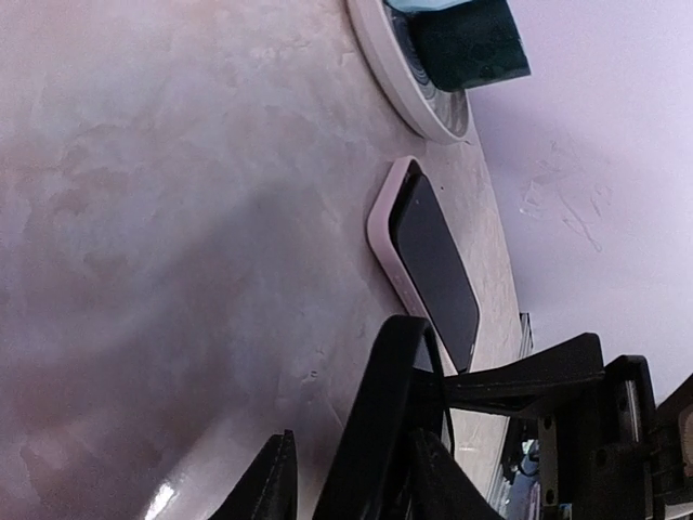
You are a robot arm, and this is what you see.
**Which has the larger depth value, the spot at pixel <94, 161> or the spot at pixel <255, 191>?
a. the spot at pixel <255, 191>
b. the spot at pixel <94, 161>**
a

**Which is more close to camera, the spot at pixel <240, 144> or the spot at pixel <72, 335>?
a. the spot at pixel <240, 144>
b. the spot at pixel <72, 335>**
b

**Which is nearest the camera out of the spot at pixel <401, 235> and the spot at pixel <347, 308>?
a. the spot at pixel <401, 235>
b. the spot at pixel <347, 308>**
b

